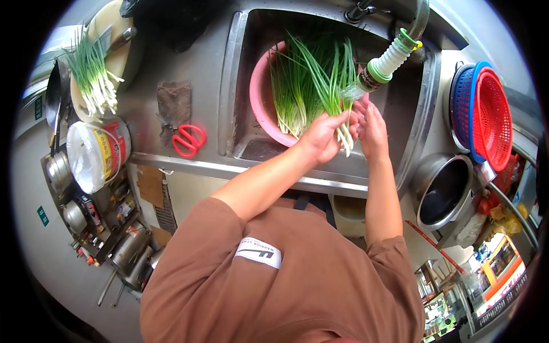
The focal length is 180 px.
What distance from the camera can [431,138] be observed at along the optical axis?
425 mm

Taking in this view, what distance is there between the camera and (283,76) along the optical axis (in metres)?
0.46

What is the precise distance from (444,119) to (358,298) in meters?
0.61

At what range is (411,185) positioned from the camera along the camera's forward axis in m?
0.48

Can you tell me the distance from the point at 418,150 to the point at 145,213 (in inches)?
97.09

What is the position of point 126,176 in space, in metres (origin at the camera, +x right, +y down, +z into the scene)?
(-1.624, 0.003, 1.334)

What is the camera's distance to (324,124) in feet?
1.04

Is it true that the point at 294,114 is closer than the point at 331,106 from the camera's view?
No

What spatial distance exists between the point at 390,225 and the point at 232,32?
576 millimetres

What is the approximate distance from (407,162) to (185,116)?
0.66m

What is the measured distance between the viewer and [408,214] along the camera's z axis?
533 mm

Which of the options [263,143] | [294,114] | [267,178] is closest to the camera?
[267,178]

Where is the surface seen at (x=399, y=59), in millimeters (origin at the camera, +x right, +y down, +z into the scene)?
(160, -157, 158)

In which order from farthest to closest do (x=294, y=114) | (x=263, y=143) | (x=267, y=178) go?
(x=263, y=143)
(x=294, y=114)
(x=267, y=178)

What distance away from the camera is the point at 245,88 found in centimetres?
48.5

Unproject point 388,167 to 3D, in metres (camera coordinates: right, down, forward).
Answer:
(0.238, -0.019, 0.337)

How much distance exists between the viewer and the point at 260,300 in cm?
16.0

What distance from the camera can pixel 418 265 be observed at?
186.6 centimetres

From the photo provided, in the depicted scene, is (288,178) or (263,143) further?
(263,143)

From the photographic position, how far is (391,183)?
0.34 metres

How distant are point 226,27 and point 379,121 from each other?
1.393ft

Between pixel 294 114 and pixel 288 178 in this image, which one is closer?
pixel 288 178

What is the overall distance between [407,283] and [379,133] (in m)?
0.30
